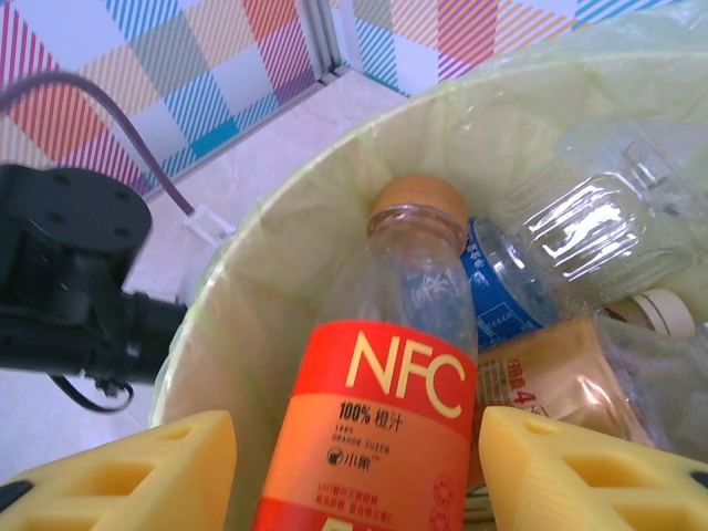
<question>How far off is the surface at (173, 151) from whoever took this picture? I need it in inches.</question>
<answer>About 27.6 in.</answer>
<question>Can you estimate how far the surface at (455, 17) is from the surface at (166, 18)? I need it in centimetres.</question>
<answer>Just about 38.3 cm.</answer>
